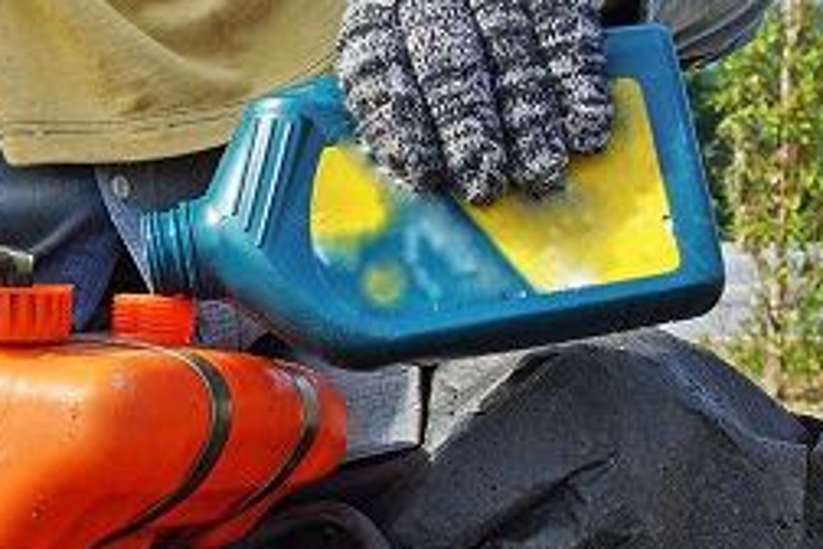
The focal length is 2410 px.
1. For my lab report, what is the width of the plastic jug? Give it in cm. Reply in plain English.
Somewhere near 11 cm.
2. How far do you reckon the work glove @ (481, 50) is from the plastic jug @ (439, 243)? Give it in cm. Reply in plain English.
I'd say 8 cm.
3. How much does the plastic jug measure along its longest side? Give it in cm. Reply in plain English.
Around 21 cm, longest side.
